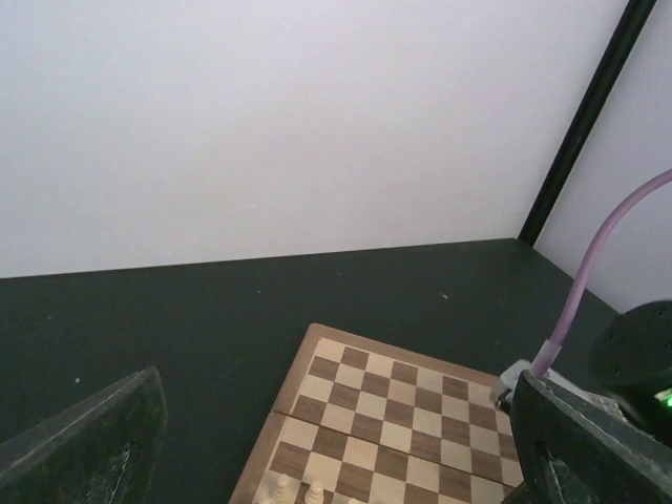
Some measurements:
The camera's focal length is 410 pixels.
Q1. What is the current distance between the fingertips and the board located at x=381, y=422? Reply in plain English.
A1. Straight-line range from the fingertips to the board located at x=381, y=422: 0.356 meters.

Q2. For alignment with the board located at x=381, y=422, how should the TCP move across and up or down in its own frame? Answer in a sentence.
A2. Aligning the claw with the board located at x=381, y=422 in the gripper frame takes 0.041 meters to the right and 0.265 meters down.

